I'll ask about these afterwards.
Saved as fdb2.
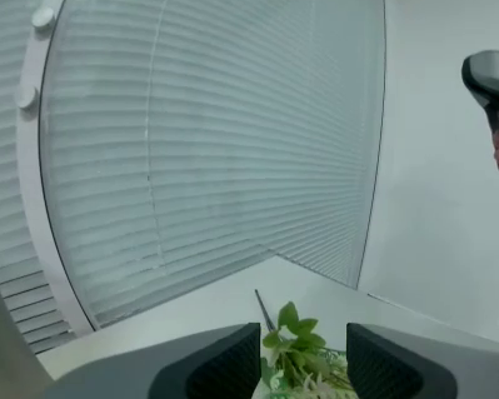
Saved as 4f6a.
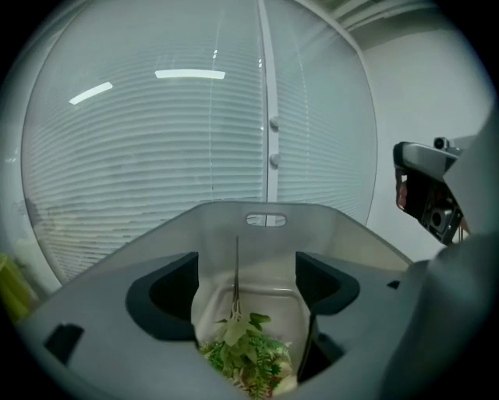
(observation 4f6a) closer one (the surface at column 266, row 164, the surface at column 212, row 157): surface at column 212, row 157
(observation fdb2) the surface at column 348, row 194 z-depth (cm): 65.2
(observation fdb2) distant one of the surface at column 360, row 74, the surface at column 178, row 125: surface at column 360, row 74
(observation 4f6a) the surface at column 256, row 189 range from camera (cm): 33.3
